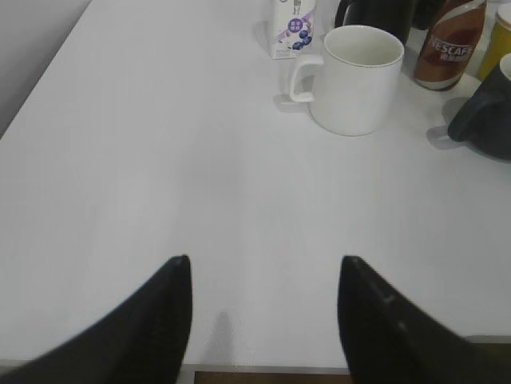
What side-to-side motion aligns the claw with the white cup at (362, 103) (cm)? That's 10.6 cm right.
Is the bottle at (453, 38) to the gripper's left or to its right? Right, that's it.
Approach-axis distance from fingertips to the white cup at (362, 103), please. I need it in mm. I'd say 305 mm.
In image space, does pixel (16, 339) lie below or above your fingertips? Pixel (16, 339) appears below the fingertips in the photo.
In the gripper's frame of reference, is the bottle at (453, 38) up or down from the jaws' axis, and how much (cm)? The gripper should go 6.0 cm up.
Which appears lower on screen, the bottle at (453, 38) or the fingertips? The fingertips are lower in the picture.
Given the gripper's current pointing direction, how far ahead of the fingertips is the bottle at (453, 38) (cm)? Around 37.5 cm forward.
